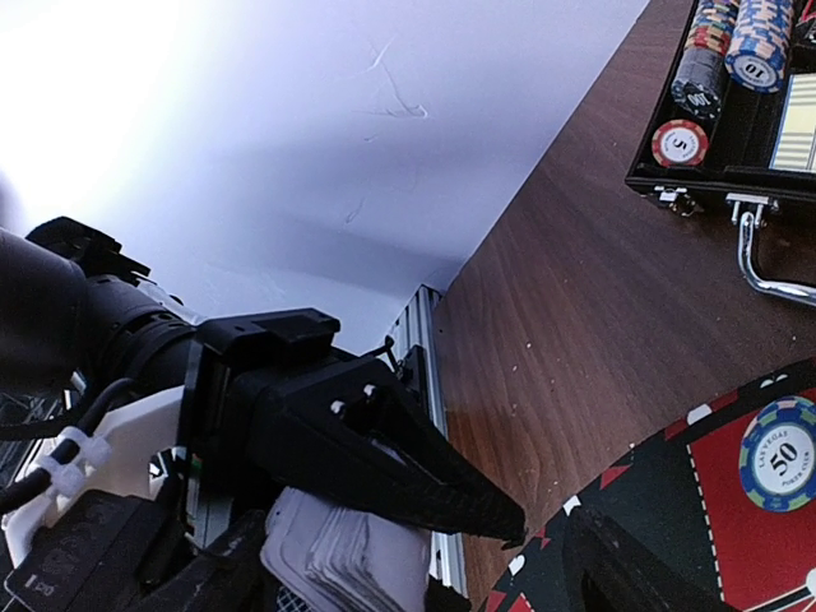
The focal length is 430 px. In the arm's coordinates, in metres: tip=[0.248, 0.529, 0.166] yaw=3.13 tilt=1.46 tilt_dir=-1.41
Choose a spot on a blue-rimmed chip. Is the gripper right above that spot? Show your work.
Blue-rimmed chip: pixel (778, 451)
Where the gripper would land: (705, 566)
Offset right in the image ≈ 0.057 m
Offset up in the image ≈ 0.018 m
Image right, in the arm's axes = (cos(yaw), sin(yaw)) = (cos(3.13), sin(3.13)) = (-1.000, 0.012)
Image up, in the arm's axes = (-sin(yaw), cos(yaw)) = (-0.012, -1.000)
Move = offset right · image right + offset up · image up = 0.057 · (-1.000, 0.012) + 0.018 · (-0.012, -1.000) = (-0.057, -0.017) m
New position = tip + move = (0.248, 0.529) + (-0.057, -0.017) = (0.191, 0.512) m
Length of the move = √((-0.057)² + (-0.017)²) = 0.059 m
Lined up (within 0.02 m)? 0.059 ≥ 0.02, so no
